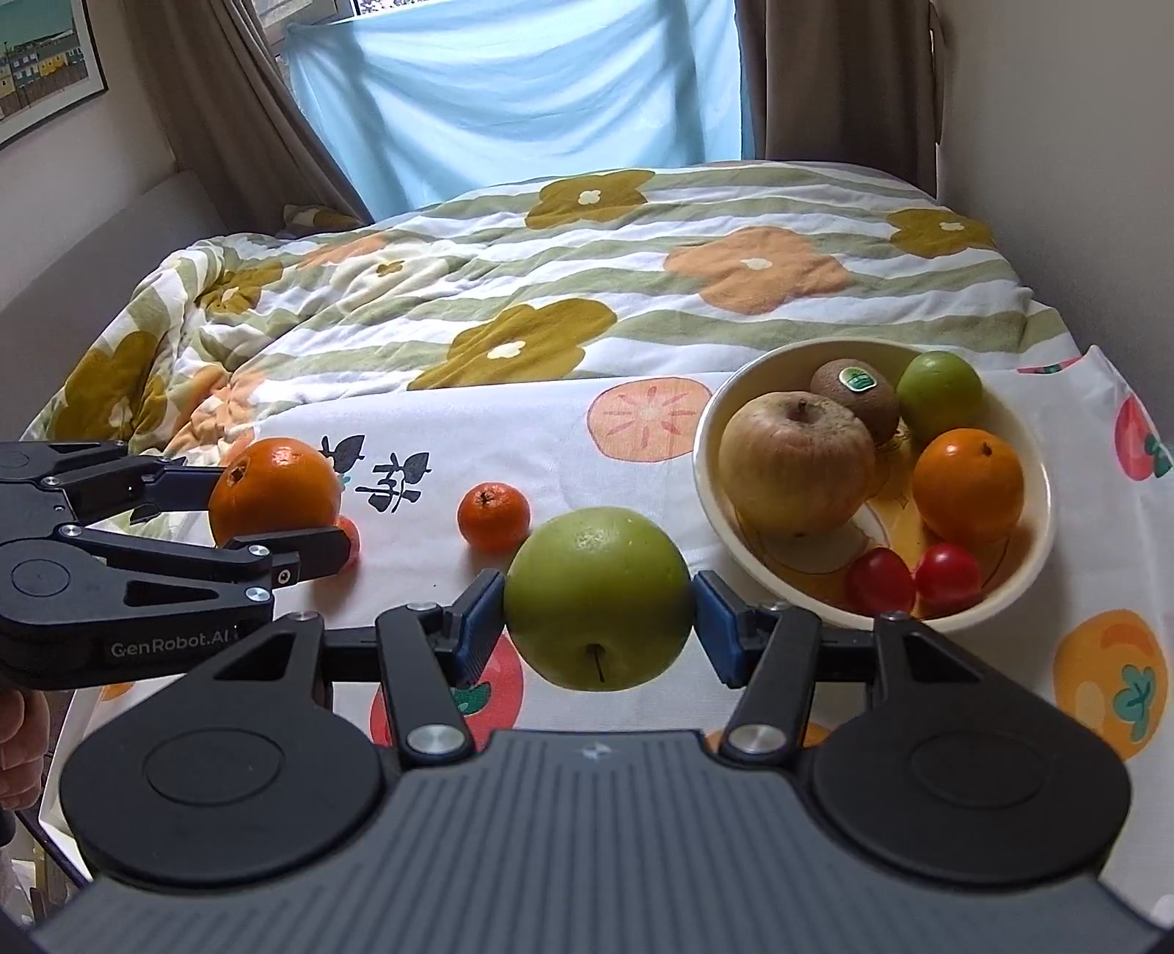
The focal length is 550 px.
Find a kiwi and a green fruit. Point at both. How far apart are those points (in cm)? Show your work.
Kiwi: at (850, 382), depth ≈ 27.4 cm
Green fruit: at (596, 588), depth ≈ 12.0 cm
Difference in the image plane ≈ 15.5 cm
Depth difference = 27.4 - 12.0 = 15.4 cm
Total distance = √(difference in the image plane² + depth difference²) = √(15.5² + 15.4²) = 21.8 cm
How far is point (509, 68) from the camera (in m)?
1.24
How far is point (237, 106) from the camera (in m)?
1.15
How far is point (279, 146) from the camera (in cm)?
128.7
